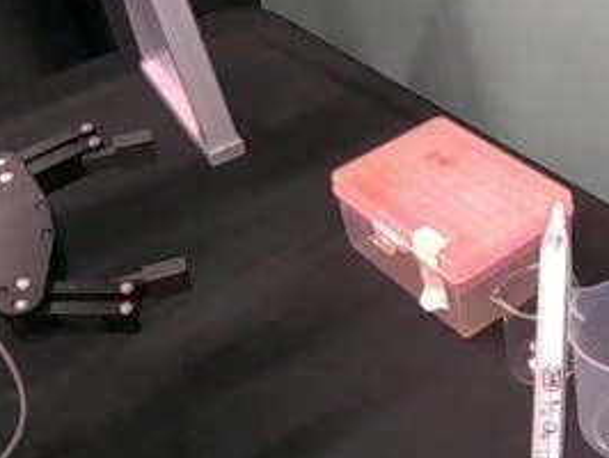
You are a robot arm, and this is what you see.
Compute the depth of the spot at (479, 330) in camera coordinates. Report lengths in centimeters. about 47.5 centimeters
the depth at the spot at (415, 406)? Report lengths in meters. about 0.448 meters
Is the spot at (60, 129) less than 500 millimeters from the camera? no
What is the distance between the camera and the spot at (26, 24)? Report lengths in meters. about 1.107 meters
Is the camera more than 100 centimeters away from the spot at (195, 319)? no
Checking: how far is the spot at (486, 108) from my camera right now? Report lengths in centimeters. about 112.4 centimeters
